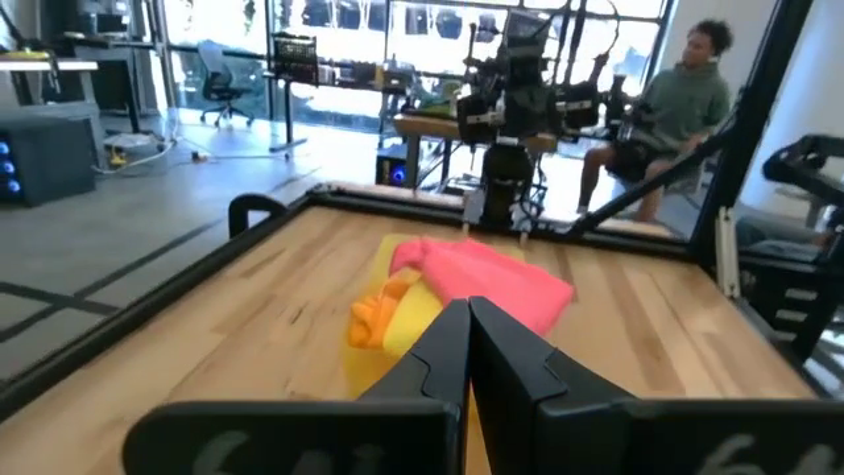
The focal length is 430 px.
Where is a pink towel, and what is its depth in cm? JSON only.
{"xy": [464, 269], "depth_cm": 37.1}
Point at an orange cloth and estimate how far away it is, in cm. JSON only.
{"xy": [373, 309], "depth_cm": 38.3}
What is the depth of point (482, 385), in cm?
8.9
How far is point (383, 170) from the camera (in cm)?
312.1
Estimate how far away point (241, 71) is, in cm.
463.9
